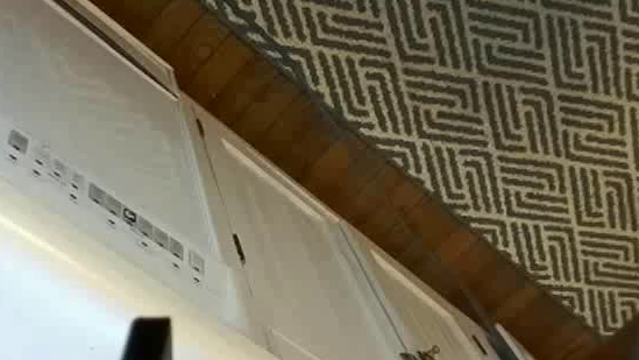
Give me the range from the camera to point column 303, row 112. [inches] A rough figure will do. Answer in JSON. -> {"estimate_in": 59}
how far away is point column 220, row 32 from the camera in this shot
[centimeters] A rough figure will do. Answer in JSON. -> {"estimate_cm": 141}
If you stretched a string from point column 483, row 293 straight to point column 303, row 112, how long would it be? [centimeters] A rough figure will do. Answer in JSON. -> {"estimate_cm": 58}
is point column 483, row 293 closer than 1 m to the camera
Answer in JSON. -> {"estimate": false}
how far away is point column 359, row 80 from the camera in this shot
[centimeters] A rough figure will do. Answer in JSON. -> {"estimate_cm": 150}
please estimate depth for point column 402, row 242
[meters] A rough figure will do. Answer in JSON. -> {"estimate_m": 1.67}
